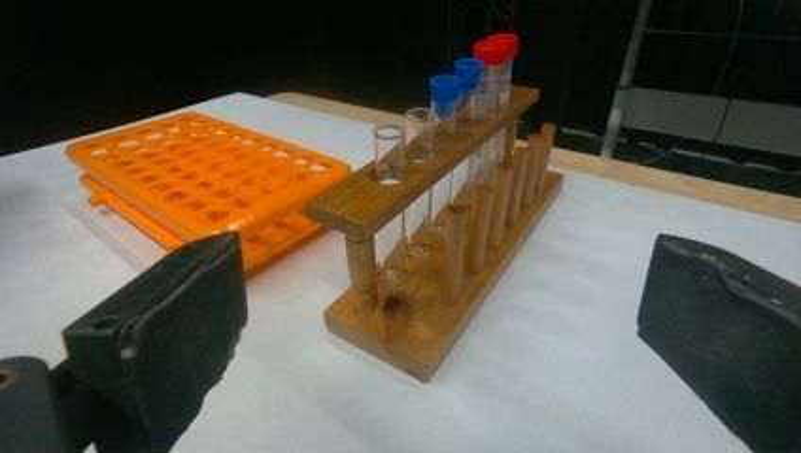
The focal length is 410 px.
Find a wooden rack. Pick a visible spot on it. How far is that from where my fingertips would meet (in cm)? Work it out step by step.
Where the fingertips would meet: at (432, 257), depth ≈ 11.2 cm
Wooden rack: at (405, 327), depth ≈ 21.5 cm
Forward = object depth - fingertip depth = 21.5 - 11.2 = 10.3 cm
Right of the fingertips ≈ -0.6 cm
Down from the fingertips ≈ 4.4 cm
Distance = √(forward² + right² + down²) = √(10.3² + (-0.6)² + 4.4²) = 11.2 cm
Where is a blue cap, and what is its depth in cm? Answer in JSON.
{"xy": [469, 65], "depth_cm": 24.8}
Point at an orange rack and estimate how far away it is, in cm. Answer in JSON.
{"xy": [193, 174], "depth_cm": 30.7}
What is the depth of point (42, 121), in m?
0.86
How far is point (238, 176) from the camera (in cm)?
31.1
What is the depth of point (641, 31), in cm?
134.0
